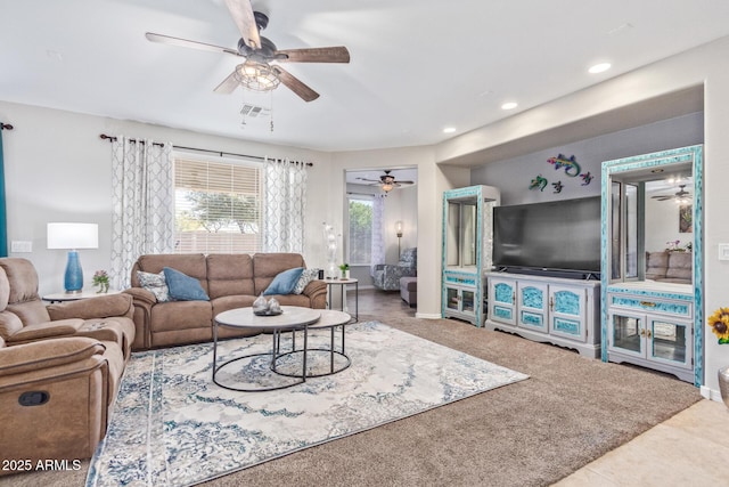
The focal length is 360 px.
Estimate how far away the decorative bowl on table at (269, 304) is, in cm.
318.5
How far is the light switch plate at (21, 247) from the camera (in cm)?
401.2
